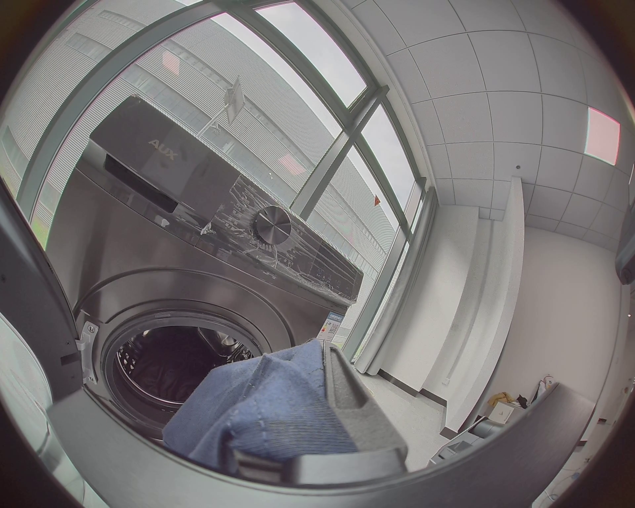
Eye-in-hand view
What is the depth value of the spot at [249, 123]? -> 0.83 metres
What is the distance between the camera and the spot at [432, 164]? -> 1.98 metres
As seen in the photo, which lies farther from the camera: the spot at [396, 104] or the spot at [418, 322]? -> the spot at [418, 322]
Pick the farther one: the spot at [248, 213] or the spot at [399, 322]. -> the spot at [399, 322]
